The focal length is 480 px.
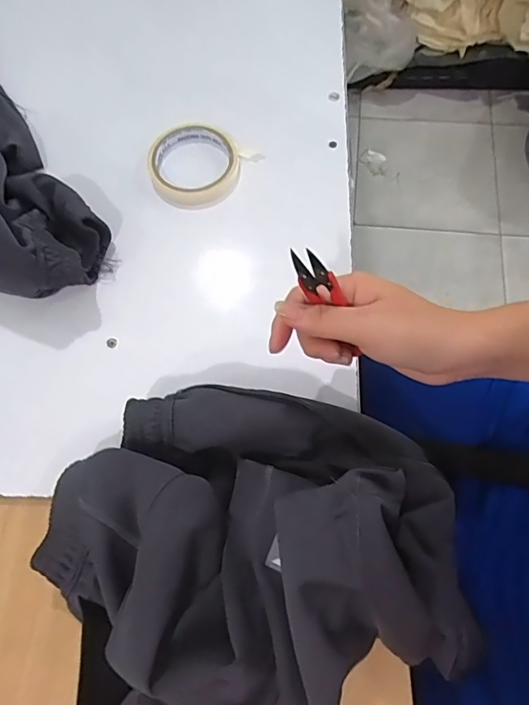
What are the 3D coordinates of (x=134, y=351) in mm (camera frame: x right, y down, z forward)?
(-114, -1, 422)

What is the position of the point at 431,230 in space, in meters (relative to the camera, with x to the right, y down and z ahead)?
(0.466, -0.340, 1.337)

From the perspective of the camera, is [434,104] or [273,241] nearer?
[273,241]

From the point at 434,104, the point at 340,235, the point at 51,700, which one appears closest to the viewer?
the point at 51,700

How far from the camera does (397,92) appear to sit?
1.522 metres

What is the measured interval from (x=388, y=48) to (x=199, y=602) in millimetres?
1567

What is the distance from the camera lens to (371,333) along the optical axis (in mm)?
289

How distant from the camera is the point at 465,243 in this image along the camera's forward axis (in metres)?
1.335

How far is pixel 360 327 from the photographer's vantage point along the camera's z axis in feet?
0.950

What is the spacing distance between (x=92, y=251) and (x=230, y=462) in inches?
9.28

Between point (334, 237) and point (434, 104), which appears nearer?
point (334, 237)

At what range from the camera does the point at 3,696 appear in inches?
13.43

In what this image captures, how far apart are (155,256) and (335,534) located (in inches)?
11.99

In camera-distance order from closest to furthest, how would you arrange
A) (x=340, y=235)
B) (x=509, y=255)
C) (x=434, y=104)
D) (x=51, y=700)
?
(x=51, y=700) < (x=340, y=235) < (x=509, y=255) < (x=434, y=104)

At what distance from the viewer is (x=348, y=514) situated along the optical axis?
0.897 feet

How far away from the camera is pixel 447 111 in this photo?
150.6 centimetres

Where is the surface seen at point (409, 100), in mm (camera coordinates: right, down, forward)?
(463, -801, 1524)

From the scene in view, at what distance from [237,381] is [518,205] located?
4.168 ft

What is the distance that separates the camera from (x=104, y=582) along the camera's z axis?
0.997 ft

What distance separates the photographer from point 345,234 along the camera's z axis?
460 millimetres

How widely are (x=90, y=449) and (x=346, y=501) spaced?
0.222 metres

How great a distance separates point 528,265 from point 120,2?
3.759 feet

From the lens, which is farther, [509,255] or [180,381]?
[509,255]
